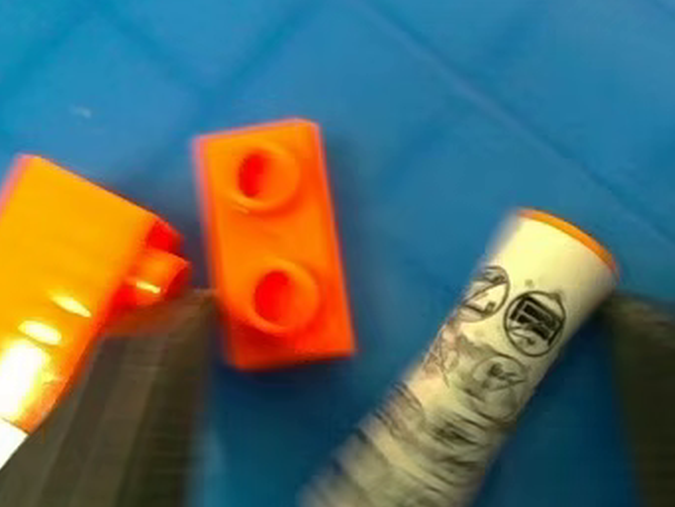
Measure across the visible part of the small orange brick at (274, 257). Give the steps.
Actual size: about 3.4 cm
Edge pixels: (254, 124), (291, 363)
Size in the image = sqrt((291 - 254)^2 + (363 - 124)^2) = 242 px
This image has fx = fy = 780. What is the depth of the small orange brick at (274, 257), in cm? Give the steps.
Depth = focal length * actual size / size in the image = 780 * 3.4 / 242 = 11.0 cm
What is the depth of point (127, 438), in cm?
6.9
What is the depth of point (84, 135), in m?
0.127
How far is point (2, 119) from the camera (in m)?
0.130
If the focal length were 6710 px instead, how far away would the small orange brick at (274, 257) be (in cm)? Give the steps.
Depth = focal length * actual size / size in the image = 6710 * 3.4 / 242 = 94.3 cm
